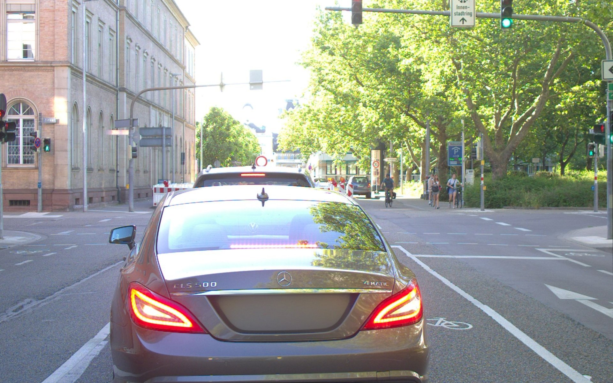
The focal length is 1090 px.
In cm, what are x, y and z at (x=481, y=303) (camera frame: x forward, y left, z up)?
(1314, -212, -139)

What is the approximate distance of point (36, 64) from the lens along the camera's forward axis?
4418 centimetres

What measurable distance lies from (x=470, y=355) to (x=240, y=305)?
13.8 feet

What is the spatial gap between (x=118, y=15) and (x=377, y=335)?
50.2 metres

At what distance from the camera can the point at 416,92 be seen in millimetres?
66020

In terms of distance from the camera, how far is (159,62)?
2618 inches

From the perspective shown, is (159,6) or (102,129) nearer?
(102,129)

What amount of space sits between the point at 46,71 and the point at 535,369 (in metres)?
38.2

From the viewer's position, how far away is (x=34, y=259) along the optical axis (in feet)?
67.8

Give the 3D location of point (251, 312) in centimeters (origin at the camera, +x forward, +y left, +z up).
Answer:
(570, 28, -65)

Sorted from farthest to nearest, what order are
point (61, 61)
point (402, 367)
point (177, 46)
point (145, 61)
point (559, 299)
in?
point (177, 46) > point (145, 61) > point (61, 61) > point (559, 299) > point (402, 367)

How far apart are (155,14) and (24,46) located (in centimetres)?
2156

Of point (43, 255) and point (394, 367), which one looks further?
point (43, 255)

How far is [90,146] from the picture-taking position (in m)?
47.0

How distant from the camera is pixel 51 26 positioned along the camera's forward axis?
44.3 metres

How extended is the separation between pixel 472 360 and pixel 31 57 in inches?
1506

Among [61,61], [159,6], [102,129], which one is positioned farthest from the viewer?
[159,6]

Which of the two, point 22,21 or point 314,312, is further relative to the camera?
point 22,21

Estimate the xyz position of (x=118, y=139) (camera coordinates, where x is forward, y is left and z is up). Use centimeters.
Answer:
(5410, 918, 234)

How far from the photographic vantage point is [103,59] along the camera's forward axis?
5004cm

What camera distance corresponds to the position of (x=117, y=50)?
2125 inches

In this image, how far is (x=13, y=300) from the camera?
13690mm

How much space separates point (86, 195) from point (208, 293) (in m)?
41.3
